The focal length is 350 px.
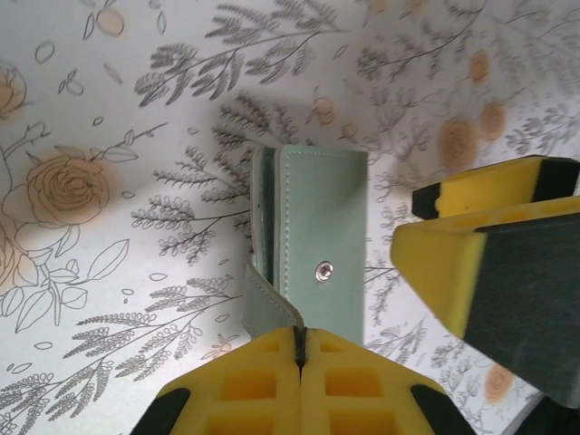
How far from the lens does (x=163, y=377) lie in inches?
6.22

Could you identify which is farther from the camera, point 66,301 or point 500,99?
point 500,99

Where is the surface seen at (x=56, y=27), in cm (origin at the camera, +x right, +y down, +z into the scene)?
(-8.4, -6.8, 12.5)

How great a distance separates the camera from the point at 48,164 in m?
0.129

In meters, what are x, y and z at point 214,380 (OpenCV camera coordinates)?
(-0.015, 0.030, 0.066)

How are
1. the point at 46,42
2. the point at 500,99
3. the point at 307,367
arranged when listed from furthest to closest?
the point at 500,99 → the point at 46,42 → the point at 307,367

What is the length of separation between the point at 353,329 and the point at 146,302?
9.6 centimetres

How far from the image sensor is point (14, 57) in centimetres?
12.1

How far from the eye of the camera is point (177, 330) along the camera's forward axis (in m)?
0.158

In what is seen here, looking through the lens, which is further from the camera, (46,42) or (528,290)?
(46,42)

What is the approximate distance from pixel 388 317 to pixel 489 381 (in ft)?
0.458

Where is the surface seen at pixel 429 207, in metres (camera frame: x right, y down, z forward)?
(0.075, -0.006, 0.193)

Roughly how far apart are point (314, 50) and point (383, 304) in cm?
15.0

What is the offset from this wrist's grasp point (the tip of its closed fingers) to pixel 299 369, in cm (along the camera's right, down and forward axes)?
(-0.1, -0.5, -2.4)

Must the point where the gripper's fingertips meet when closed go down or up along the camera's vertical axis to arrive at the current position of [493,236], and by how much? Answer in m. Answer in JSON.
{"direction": "up", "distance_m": 0.029}

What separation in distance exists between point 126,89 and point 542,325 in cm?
16.2

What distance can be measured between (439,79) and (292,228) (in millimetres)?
149

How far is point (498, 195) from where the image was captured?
0.178 meters

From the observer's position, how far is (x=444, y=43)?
0.710ft

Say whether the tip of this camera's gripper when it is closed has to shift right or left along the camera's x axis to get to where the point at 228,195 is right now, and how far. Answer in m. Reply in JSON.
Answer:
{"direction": "left", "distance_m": 0.031}

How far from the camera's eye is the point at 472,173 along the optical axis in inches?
7.25

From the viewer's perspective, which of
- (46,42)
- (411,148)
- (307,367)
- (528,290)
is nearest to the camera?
(307,367)

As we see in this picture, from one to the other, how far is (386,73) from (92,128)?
0.151m

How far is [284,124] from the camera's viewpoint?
6.75 inches

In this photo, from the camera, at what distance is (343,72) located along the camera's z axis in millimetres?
184

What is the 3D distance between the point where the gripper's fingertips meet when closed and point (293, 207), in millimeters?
62

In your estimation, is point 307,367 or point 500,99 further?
point 500,99
